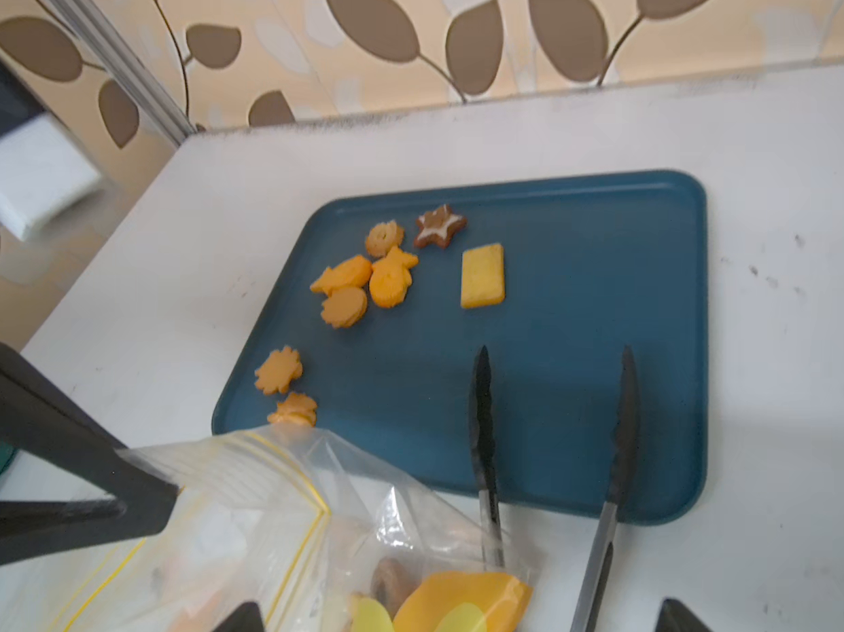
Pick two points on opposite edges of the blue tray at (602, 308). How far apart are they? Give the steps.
Actual size ≈ 39.2 cm
Edges: (246, 342), (708, 348)
Size in pixels = √((708 − 246)² + (348 − 342)²) = 462 px
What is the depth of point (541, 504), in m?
0.281
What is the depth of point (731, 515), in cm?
25.4
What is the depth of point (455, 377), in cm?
35.0
